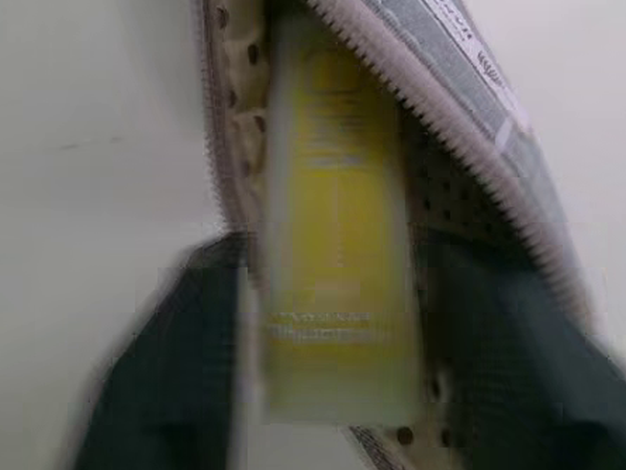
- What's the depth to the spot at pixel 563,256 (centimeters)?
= 7.9
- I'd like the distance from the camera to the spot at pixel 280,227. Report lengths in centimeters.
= 9.2
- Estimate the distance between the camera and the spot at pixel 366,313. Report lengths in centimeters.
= 8.6
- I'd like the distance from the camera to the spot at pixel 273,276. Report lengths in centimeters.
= 8.9
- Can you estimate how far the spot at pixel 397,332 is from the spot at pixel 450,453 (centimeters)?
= 2.0
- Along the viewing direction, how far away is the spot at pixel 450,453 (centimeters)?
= 8.8
